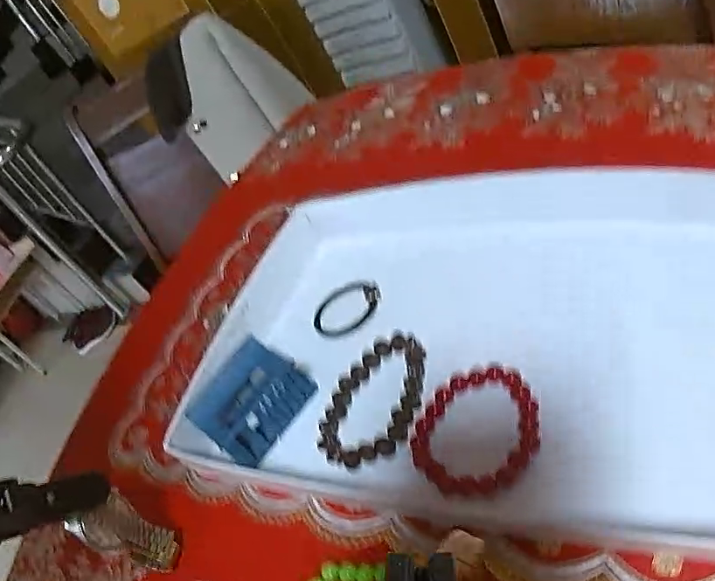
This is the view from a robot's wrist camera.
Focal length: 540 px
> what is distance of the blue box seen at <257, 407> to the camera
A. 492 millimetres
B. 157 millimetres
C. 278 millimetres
C.
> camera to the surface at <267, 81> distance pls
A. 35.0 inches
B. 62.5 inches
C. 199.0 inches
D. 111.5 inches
A.
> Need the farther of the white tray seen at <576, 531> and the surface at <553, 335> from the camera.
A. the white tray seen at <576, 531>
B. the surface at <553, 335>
B.
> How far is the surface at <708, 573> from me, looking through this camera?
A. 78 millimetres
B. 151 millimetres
B.
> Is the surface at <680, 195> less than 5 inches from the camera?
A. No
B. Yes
A.
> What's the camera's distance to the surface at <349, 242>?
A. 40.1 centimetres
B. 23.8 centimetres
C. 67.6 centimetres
A.
